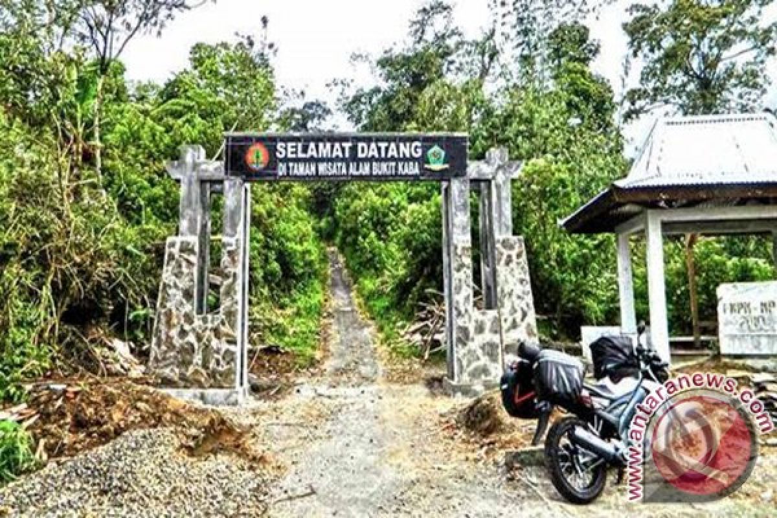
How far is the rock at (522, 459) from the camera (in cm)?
475.8
